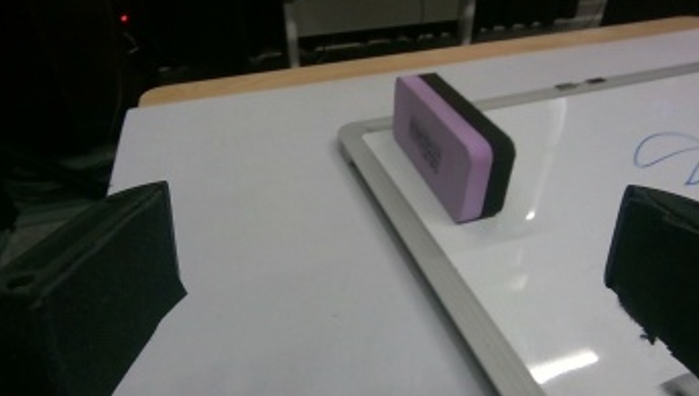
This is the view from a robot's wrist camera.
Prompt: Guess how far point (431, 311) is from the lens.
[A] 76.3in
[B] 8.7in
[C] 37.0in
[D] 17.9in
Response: [B]

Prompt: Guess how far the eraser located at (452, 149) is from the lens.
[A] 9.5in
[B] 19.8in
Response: [A]

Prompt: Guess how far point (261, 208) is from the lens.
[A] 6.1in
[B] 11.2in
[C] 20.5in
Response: [B]

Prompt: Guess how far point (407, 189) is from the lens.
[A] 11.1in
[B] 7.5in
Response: [A]

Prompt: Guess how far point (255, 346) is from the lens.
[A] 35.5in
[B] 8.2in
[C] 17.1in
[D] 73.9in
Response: [B]

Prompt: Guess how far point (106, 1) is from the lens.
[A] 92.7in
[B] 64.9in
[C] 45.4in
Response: [C]

